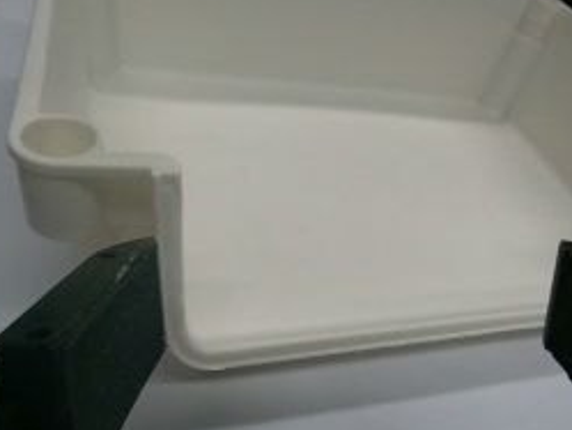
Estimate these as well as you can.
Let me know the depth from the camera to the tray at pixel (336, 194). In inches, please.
Estimated at 9.8 inches.

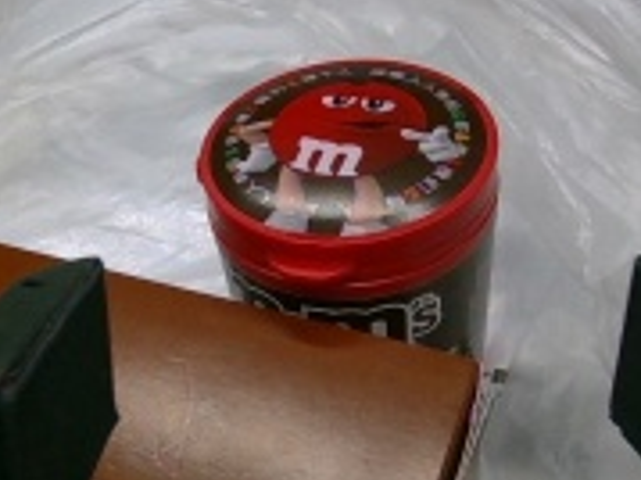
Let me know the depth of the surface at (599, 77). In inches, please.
Estimated at 7.7 inches.

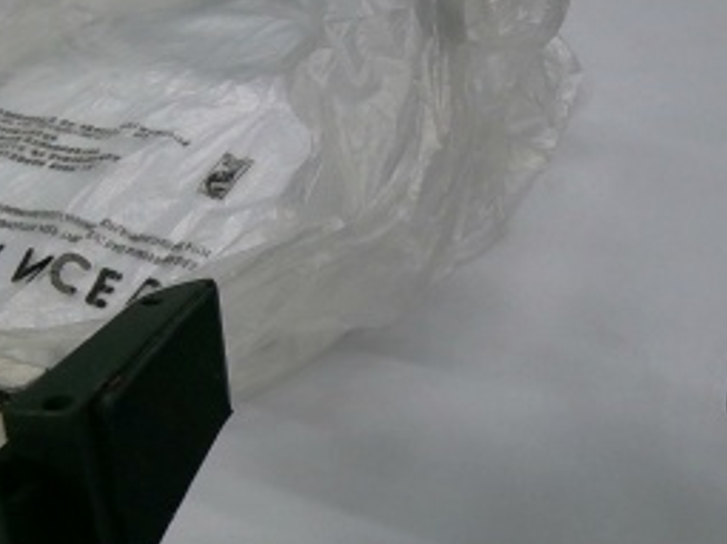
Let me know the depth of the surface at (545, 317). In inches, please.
Estimated at 6.8 inches.

